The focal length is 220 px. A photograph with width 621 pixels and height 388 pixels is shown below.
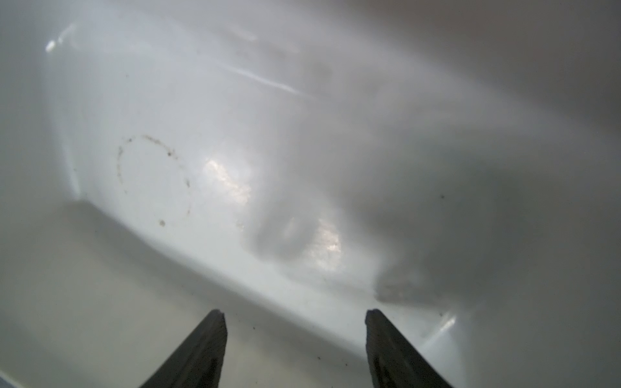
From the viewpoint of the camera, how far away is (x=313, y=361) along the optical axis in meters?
0.132

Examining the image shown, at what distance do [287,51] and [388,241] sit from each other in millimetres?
78

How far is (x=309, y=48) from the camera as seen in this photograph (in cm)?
7.3

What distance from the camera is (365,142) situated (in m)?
0.079

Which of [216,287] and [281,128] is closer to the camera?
[281,128]

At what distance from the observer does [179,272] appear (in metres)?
0.135

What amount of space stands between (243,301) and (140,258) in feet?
0.238

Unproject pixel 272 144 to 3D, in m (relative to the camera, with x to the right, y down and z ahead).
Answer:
(-0.012, -0.019, 0.088)

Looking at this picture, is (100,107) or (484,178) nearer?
(484,178)

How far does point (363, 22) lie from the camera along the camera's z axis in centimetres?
6.7

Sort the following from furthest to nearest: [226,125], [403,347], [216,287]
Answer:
[216,287] > [226,125] > [403,347]

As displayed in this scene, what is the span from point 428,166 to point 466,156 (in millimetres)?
12

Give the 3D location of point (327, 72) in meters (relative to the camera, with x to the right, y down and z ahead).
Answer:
(0.009, -0.039, 0.074)

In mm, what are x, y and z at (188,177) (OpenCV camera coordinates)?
(-55, -8, 105)

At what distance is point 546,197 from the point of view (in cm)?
7.1

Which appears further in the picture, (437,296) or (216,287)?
(216,287)

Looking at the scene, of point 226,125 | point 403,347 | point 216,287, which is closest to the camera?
point 403,347

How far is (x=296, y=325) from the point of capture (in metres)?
0.126

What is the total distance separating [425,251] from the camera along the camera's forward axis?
0.089 meters

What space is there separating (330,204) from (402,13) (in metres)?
0.063

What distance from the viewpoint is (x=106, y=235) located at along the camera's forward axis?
0.457 feet

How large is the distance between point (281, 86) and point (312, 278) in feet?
0.271

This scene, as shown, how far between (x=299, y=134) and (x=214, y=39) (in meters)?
0.044
